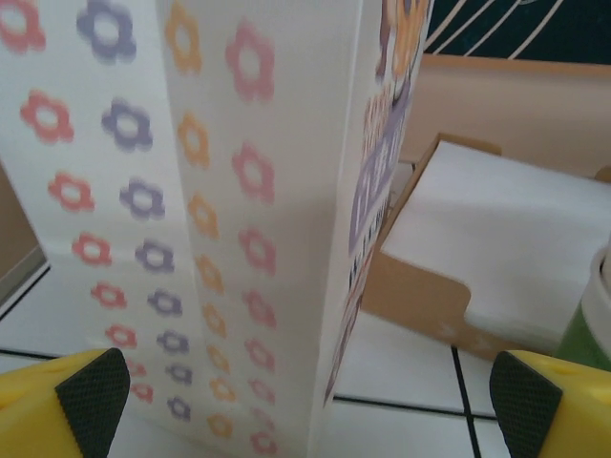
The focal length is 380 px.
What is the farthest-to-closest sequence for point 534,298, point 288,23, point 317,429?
point 534,298 → point 317,429 → point 288,23

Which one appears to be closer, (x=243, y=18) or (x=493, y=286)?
(x=243, y=18)

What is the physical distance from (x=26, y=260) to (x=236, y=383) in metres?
0.245

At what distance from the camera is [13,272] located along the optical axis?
0.285 metres

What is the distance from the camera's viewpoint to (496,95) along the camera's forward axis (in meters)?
0.421

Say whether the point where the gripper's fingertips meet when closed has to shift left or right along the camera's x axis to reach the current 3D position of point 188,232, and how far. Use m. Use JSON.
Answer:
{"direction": "left", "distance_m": 0.036}

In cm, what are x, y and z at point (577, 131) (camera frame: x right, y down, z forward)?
(31.5, -11.5, 43.1)

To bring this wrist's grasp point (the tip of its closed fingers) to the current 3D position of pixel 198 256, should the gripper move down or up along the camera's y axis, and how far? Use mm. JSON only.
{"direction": "up", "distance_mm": 26}

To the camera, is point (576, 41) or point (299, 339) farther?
point (576, 41)

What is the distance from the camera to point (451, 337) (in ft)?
0.775

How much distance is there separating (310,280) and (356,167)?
3.2 cm

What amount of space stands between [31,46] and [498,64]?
0.438 meters

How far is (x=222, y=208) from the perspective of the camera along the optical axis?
3.96 inches

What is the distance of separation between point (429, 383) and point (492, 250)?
0.100m

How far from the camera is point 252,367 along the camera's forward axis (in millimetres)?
138

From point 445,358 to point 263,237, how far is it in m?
0.185

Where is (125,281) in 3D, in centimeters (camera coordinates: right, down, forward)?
(-6.6, 1.9, 13.9)

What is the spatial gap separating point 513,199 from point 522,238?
0.164 ft

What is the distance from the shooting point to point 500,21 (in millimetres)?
381

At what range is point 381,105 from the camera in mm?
100

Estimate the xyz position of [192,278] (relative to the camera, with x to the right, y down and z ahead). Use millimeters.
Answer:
(-37, 16, 126)

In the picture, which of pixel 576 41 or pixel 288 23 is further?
pixel 576 41

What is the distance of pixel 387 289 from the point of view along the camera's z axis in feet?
0.785

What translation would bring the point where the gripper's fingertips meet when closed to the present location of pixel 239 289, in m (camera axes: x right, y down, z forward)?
(-0.021, -0.016, 0.023)

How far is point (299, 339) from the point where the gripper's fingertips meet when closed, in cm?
2.4

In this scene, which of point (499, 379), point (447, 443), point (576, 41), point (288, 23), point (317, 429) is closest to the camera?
point (288, 23)

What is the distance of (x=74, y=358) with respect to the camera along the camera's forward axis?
0.277 ft
